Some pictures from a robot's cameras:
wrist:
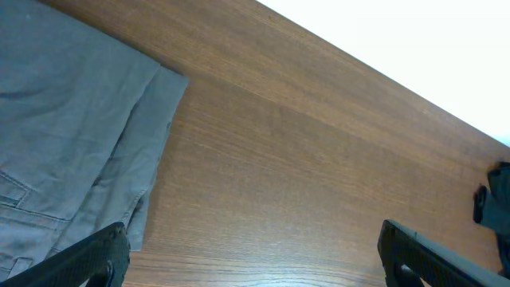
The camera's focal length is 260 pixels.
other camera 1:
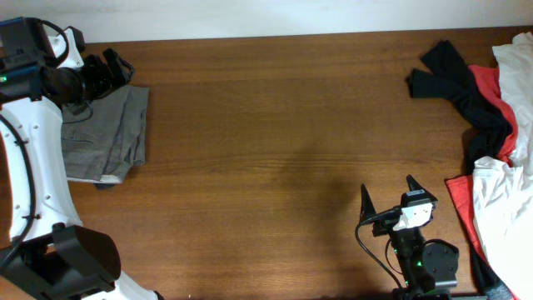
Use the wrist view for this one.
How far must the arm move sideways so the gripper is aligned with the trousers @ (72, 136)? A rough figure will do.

Left: 177 mm.

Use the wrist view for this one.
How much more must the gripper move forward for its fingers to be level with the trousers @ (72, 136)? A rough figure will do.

About 154 mm.

